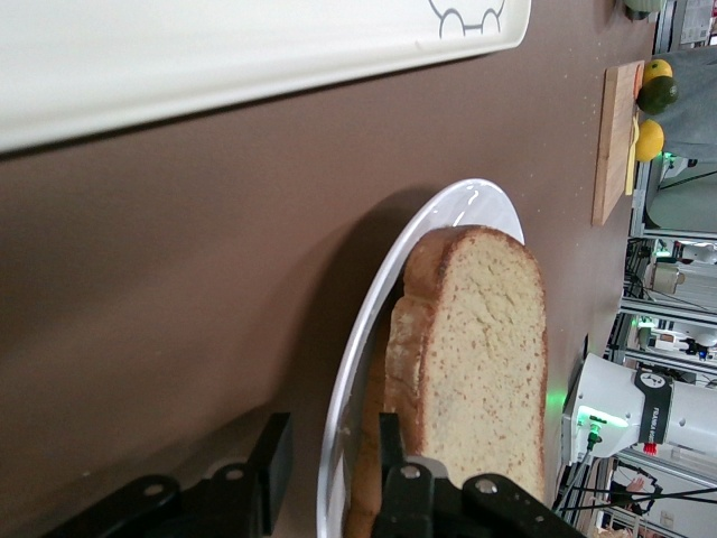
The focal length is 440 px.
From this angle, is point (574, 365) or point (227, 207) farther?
point (574, 365)

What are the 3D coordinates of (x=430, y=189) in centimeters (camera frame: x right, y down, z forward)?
(3.8, -4.6, 23.8)

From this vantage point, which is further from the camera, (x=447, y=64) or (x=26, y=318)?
(x=447, y=64)

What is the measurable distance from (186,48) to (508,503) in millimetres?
141

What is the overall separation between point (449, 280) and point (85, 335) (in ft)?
0.398

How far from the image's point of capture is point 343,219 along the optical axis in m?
0.180

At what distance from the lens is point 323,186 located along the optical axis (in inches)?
6.60

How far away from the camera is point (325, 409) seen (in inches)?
7.37

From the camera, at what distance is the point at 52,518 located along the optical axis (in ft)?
0.345

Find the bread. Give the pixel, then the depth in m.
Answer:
(487,348), 0.191 m

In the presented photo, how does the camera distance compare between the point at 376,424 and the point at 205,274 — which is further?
the point at 376,424

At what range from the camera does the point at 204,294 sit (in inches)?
5.17

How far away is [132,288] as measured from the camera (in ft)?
0.372

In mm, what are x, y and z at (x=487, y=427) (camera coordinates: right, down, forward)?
(56, 68, 191)

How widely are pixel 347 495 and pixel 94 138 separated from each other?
0.151m

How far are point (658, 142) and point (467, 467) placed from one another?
100.8 cm

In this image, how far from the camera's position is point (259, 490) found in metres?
0.119

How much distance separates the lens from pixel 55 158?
9.6cm
